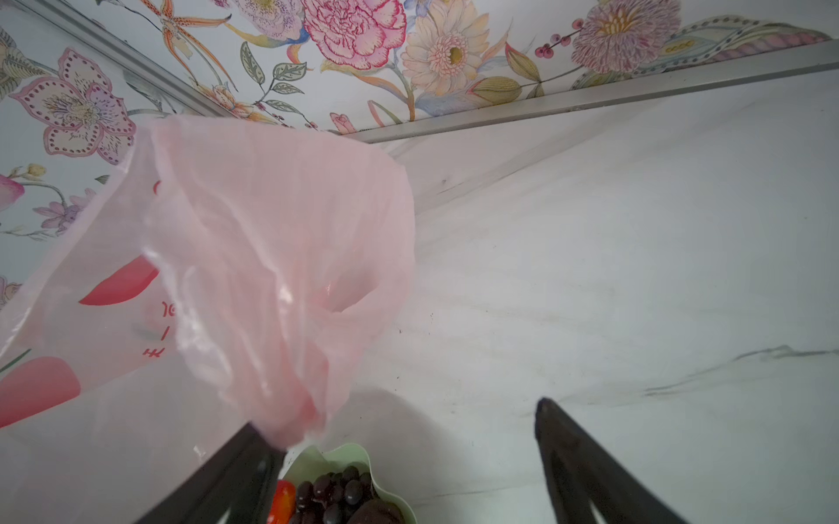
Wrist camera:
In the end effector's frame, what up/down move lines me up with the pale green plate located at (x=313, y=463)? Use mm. The up/down move of the end effector in its own frame that lines it up with the pale green plate located at (x=313, y=463) is 270 millimetres down.
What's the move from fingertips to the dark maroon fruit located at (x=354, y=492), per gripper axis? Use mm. Move the gripper 50 millimetres left, 241 millimetres down and 94 millimetres forward.
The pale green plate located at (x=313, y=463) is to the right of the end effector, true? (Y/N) N
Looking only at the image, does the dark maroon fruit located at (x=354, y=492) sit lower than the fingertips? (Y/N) Y.
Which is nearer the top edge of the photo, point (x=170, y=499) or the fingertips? The fingertips are nearer the top of the photo than point (x=170, y=499).
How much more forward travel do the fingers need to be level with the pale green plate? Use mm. That'd be 136 millimetres.
